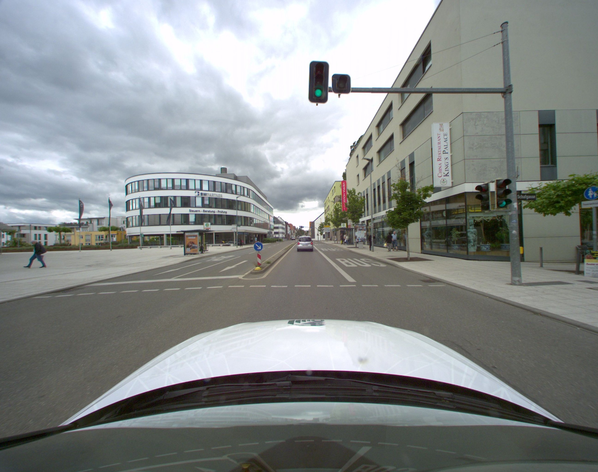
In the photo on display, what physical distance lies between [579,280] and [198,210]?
2025 inches

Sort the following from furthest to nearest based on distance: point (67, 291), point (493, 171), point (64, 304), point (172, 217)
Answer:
1. point (172, 217)
2. point (493, 171)
3. point (67, 291)
4. point (64, 304)

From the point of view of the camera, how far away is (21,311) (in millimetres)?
5416

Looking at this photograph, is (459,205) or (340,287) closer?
(340,287)

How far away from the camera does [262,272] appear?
9.43 metres

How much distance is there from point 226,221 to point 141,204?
1687 cm

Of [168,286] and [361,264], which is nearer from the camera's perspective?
[168,286]

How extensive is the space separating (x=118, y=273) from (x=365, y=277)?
12.1m

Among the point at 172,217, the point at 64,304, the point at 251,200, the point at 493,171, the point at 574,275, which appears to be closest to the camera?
the point at 64,304

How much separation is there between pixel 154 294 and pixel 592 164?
21071 millimetres

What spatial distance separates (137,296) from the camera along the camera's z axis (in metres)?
6.21

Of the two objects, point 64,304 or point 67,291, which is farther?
point 67,291

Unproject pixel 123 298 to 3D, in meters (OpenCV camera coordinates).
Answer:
(-4.93, 1.73, 6.13)

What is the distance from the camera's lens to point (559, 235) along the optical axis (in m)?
11.8

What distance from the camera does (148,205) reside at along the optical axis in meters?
46.7

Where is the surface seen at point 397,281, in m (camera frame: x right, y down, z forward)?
(3.19, 1.55, 7.59)

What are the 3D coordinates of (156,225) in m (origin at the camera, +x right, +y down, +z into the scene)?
(-30.30, -1.88, 46.30)

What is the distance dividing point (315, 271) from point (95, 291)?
7808 mm

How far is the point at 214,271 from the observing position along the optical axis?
1063 cm

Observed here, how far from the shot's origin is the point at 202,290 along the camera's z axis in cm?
664

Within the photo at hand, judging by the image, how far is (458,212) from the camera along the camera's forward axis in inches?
513

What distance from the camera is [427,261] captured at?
11543mm

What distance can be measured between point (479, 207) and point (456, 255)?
6792 millimetres
